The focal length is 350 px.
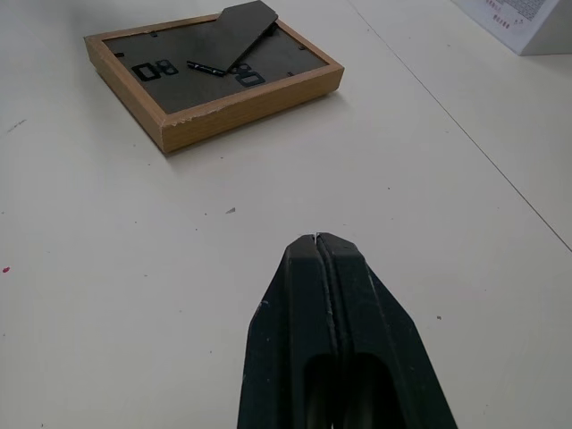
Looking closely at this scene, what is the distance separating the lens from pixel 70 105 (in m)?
0.239

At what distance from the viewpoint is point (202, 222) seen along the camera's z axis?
20.1cm

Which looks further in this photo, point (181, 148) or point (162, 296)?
point (181, 148)

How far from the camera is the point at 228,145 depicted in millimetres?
243

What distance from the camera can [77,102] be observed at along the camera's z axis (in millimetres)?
242

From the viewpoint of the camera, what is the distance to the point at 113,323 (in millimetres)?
160

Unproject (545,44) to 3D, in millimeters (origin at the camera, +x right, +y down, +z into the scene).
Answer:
(318, -209, 422)

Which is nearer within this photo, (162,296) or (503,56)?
(162,296)

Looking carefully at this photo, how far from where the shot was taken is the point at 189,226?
0.198m

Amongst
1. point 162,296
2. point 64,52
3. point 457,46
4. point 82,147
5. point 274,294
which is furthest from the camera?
point 457,46

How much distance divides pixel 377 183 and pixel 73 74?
0.789 ft

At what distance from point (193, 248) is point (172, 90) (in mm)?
115

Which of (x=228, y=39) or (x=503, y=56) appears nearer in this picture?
(x=228, y=39)

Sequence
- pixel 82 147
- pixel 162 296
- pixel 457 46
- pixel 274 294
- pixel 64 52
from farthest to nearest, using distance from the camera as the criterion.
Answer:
pixel 457 46, pixel 64 52, pixel 82 147, pixel 162 296, pixel 274 294

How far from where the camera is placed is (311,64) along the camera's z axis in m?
0.286

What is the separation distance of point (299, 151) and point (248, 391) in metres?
0.211

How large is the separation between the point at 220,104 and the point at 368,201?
11.9cm

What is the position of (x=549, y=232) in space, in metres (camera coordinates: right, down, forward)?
(0.192, 0.013, 0.251)

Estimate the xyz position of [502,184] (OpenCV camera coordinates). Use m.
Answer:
(0.172, -0.024, 0.273)

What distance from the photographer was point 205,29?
28.9 centimetres

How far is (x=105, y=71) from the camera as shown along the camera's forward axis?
249 mm

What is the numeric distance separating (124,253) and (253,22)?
0.225 meters

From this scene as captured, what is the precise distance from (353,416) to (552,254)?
25.0 centimetres
